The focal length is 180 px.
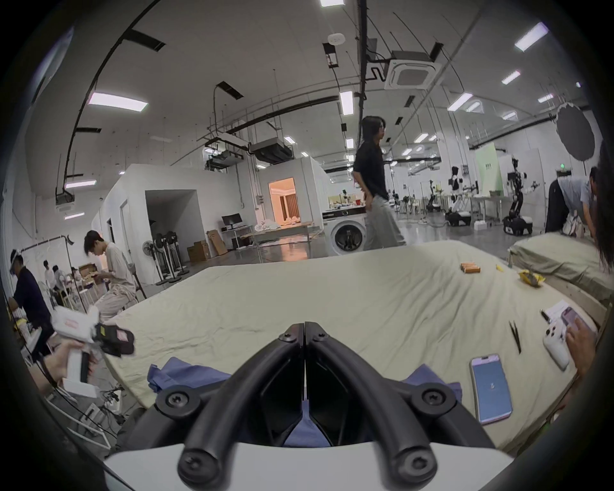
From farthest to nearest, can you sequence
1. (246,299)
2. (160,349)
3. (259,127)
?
1. (259,127)
2. (246,299)
3. (160,349)

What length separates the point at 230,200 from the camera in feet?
21.829

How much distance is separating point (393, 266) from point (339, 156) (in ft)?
30.476

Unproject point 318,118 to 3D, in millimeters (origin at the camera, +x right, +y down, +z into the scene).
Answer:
(538, -5953, 7189)

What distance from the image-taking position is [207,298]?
81.1 cm

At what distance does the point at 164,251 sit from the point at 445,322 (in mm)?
4819

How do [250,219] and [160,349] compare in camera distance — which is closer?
[160,349]

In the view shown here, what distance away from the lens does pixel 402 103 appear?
5.857 meters

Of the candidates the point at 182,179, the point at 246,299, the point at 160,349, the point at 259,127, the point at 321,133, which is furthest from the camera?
the point at 321,133

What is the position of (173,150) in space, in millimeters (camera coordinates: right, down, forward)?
(-6152, -4400, 6144)

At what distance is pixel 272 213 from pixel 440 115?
8.176 metres

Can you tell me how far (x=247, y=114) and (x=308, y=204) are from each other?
4.364 meters

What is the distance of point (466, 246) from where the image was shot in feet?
2.608

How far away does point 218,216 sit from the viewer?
597.5 cm

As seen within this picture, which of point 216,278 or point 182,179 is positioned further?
point 182,179

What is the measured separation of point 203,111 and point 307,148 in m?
5.663

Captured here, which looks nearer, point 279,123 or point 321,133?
point 279,123

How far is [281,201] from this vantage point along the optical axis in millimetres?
7728

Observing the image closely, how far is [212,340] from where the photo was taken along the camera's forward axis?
47.0 cm

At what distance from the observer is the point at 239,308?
2.194ft

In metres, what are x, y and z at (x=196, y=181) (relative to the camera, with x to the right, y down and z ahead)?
(-3.663, -2.144, 5.101)

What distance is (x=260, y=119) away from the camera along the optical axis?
4.230m

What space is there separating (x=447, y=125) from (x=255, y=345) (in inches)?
333.01
